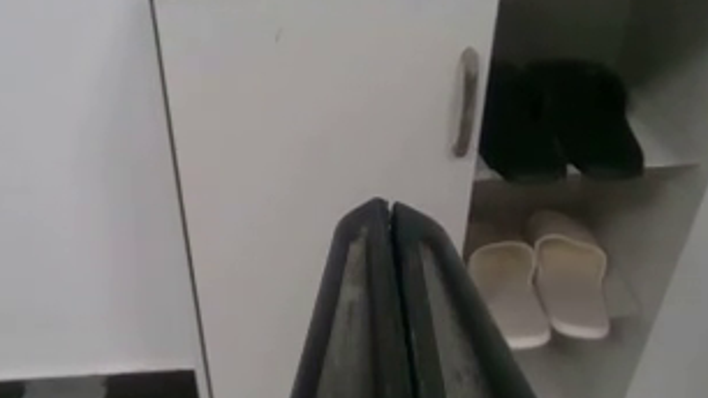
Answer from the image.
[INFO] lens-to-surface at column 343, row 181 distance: 26.5 inches
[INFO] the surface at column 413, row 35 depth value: 23.2 inches
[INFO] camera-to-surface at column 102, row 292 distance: 41.4 inches
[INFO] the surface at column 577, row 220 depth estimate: 39.2 inches
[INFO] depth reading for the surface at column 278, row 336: 31.0 inches
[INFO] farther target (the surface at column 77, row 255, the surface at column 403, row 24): the surface at column 77, row 255
